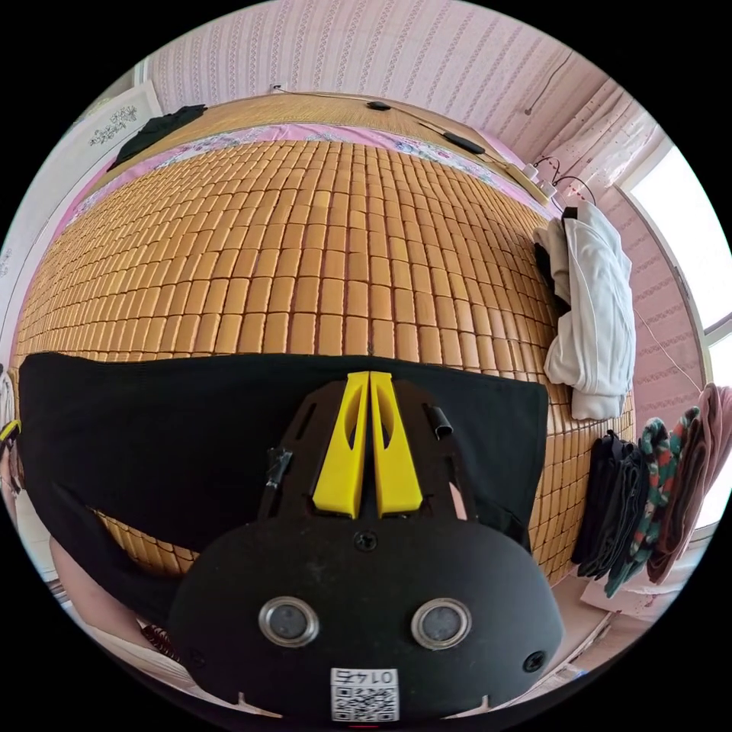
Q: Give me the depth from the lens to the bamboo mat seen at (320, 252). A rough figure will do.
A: Roughly 0.20m.
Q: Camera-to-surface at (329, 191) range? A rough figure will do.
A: Roughly 0.23m.
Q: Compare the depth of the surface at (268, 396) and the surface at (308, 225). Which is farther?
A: The surface at (308, 225).
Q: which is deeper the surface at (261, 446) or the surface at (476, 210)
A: The surface at (476, 210).
